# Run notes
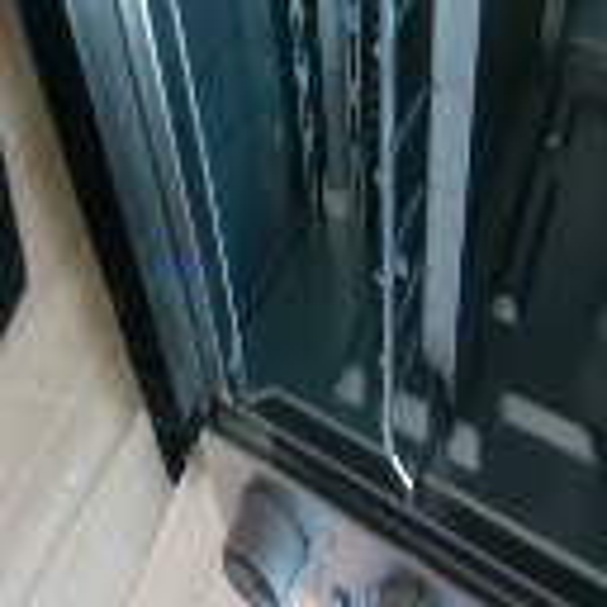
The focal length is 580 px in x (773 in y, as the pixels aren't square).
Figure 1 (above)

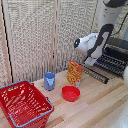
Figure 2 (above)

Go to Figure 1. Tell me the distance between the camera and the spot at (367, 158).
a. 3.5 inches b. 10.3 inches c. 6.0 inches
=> b.
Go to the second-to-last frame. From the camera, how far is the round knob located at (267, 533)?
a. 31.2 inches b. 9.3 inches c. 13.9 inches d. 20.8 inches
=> b.
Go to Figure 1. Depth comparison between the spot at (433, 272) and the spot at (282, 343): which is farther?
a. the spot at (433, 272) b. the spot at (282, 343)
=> b.
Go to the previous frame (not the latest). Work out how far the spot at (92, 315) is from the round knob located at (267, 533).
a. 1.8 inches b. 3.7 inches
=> b.
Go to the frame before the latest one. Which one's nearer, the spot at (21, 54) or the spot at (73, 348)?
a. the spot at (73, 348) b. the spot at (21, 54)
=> b.
